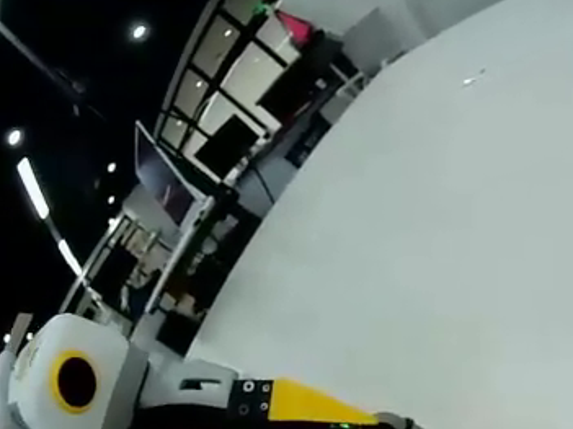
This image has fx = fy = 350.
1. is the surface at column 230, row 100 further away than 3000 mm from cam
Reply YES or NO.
YES
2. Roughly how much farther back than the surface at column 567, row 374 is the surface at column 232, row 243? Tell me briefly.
Estimated 2743 mm.
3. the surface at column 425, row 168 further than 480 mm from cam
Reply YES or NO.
NO
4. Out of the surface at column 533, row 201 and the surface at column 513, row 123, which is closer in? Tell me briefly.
Looks like the surface at column 533, row 201.
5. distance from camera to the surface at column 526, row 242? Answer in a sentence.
It's about 147 mm away.
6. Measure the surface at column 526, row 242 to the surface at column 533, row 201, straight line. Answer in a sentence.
The distance is about 32 mm.
